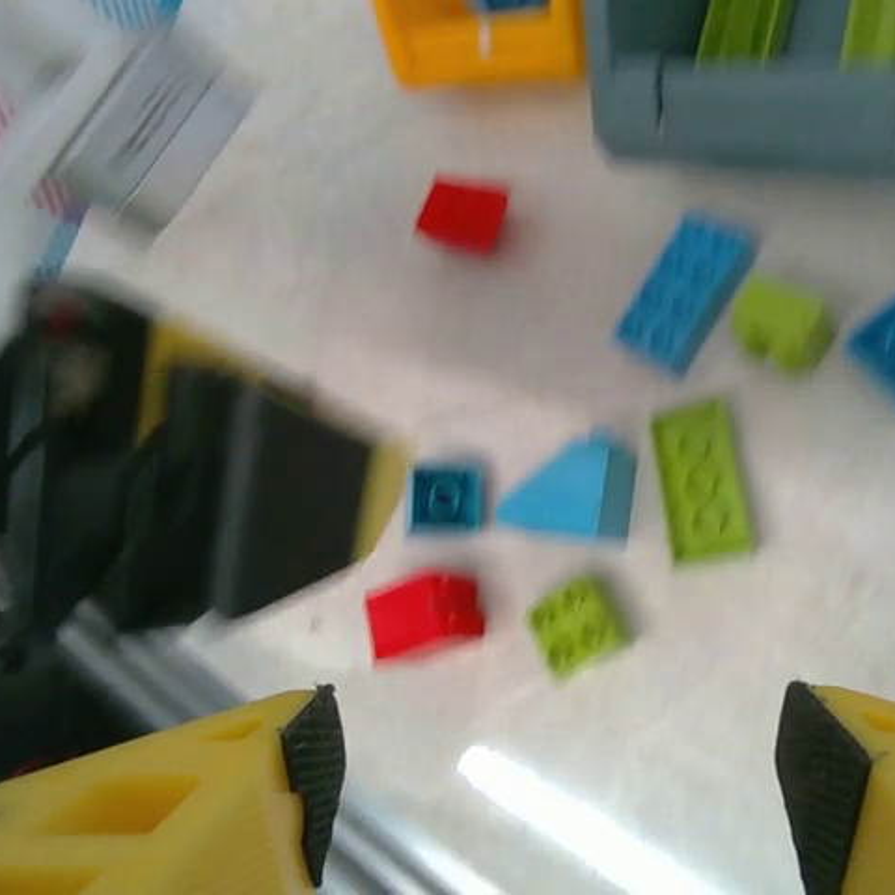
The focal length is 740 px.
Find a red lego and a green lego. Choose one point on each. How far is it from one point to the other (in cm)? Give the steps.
Red lego: pixel (429, 610), depth ≈ 31.0 cm
Green lego: pixel (707, 508), depth ≈ 28.7 cm
Gap across the image ≈ 12.1 cm
Depth gap = 31.0 - 28.7 = 2.3 cm
Total distance = √(gap across the image² + depth gap²) = √(12.1² + 2.3²) = 12.3 cm
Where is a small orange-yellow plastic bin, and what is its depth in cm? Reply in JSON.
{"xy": [440, 41], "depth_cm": 38.0}
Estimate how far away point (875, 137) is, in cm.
25.0
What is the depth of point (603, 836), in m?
0.285
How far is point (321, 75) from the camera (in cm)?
49.3
